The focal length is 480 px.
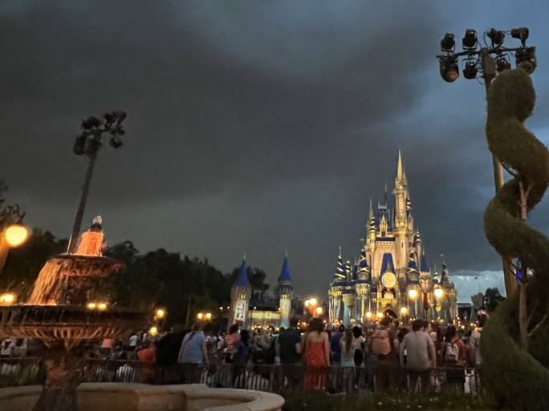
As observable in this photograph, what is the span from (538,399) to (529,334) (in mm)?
622

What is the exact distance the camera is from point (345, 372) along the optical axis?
46.4 feet

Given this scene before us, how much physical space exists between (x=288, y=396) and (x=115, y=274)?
490cm

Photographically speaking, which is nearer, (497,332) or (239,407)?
(497,332)

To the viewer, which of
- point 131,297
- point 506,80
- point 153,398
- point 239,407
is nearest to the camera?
point 506,80

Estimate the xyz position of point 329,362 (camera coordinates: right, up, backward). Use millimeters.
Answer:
(1739, -4353, -14042)

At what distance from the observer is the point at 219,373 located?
14.4 m

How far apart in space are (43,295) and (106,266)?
1.34 m

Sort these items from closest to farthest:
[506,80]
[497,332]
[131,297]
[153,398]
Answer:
[497,332] < [506,80] < [153,398] < [131,297]

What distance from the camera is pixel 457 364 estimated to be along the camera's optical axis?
15.7 meters

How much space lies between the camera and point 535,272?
423cm

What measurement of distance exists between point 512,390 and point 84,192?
54.7 feet

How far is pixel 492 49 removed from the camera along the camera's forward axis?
12.0 meters

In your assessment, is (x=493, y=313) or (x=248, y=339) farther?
(x=248, y=339)

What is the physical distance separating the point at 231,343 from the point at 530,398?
16.6 metres

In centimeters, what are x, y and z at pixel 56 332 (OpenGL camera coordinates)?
(-331, -196, -883)

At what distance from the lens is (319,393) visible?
11.5 meters

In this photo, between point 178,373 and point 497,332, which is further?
point 178,373

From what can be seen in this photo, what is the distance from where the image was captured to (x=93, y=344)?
9183 mm

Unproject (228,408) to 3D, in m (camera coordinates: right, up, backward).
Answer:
(-0.57, -3.10, -8.14)

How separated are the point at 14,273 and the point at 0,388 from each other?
121ft

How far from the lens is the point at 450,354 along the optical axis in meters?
16.9

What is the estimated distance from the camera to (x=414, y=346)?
1338 centimetres
